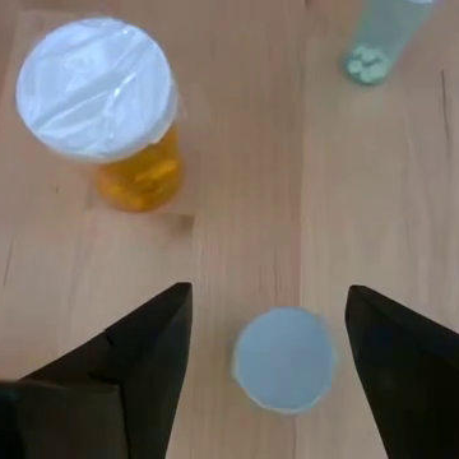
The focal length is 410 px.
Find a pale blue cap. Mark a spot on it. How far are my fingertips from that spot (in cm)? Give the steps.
Where the fingertips would meet: pixel (271, 305), depth ~ 11.0 cm
Pale blue cap: pixel (286, 360), depth ~ 10.8 cm
Forward = object depth - fingertip depth = 10.8 - 11.0 = -0.2 cm
Right of the fingertips ~ 0.4 cm
Down from the fingertips ~ 1.4 cm
Distance = sqrt(forward**2 + right**2 + down**2) = sqrt((-0.2)**2 + 0.4**2 + 1.4**2) = 1.5 cm
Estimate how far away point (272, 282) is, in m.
0.175
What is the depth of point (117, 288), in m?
0.172
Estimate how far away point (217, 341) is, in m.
0.168
